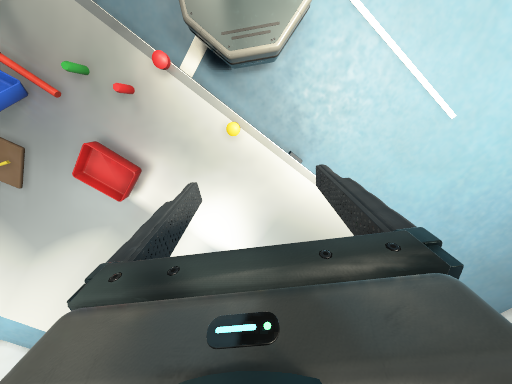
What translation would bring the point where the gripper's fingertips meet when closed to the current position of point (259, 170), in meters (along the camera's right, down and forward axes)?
(0.007, -0.040, 0.221)

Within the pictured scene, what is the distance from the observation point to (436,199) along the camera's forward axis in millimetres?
1404

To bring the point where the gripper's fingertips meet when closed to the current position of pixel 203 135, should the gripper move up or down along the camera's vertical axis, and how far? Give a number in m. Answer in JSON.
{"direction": "up", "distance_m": 0.111}

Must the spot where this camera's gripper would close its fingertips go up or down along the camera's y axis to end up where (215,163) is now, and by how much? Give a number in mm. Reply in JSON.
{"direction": "up", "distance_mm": 55}

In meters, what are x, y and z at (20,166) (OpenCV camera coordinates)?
(-0.523, -0.057, 0.417)

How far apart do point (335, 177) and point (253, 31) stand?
3.031 feet

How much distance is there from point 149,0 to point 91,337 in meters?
1.439

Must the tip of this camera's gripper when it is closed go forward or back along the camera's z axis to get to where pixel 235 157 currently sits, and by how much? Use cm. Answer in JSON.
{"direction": "forward", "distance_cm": 20.9}

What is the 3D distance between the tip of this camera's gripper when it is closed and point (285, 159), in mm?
229

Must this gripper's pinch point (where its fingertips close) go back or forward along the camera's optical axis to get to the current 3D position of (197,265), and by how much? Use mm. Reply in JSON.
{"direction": "back", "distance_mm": 134}

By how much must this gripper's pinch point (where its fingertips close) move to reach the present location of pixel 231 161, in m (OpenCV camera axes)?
(-0.056, -0.059, 0.212)

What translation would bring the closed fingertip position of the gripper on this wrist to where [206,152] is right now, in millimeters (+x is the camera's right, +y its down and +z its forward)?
(-109, -78, 204)

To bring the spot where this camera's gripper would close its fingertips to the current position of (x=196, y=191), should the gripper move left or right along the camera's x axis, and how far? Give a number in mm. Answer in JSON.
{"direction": "left", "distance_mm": 65}

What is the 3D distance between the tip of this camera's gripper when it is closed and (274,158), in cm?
22.3

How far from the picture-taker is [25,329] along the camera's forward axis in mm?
2048

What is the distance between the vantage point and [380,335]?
4.4 cm

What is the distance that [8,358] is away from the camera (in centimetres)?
206.5

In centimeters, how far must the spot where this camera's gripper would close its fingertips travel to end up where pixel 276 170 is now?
22.9

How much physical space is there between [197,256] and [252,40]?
995mm

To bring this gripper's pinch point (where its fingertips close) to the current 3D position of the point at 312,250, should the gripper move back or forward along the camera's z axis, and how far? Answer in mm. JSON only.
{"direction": "back", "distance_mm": 136}
